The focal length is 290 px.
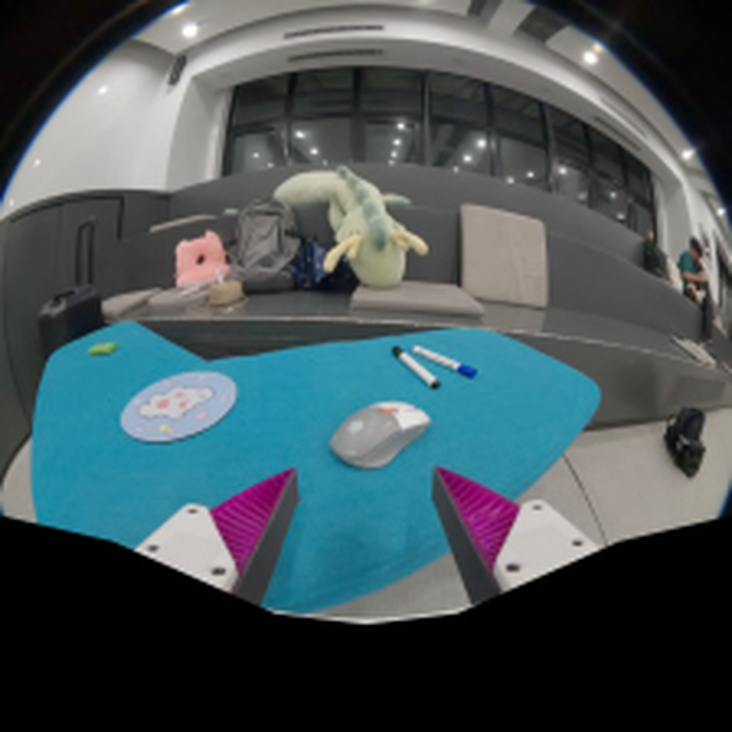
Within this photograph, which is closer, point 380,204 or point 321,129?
point 380,204

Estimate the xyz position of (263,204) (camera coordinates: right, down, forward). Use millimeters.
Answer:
(-475, -739, 1105)

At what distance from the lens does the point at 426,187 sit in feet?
5.312

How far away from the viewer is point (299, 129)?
2091 mm

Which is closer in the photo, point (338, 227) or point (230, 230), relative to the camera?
point (338, 227)

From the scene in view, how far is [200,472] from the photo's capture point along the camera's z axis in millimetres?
251

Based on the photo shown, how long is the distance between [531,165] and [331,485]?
138.55 inches

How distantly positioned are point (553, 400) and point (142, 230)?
95.38 inches

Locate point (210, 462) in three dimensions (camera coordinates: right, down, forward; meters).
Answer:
(-0.170, 0.107, 0.267)

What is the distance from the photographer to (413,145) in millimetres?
2175

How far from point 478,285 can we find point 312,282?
29.55 inches

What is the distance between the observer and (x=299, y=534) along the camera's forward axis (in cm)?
20.6

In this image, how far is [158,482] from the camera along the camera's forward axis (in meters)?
0.222

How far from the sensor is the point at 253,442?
30.7 centimetres

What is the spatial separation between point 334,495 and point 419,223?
1270 mm

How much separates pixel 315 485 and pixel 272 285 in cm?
109.6

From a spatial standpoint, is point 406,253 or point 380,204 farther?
point 406,253

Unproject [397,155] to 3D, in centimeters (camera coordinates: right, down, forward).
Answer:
(30.2, -205.8, 224.1)

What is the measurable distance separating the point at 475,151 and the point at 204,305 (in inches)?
113.78

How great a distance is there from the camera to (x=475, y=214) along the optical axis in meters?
1.133

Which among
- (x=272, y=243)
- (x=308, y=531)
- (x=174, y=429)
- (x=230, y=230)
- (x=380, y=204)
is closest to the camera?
(x=308, y=531)

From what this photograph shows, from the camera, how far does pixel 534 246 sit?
1.135 m

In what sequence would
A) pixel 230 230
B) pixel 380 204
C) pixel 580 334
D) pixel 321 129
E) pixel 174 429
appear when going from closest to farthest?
pixel 174 429, pixel 580 334, pixel 380 204, pixel 230 230, pixel 321 129
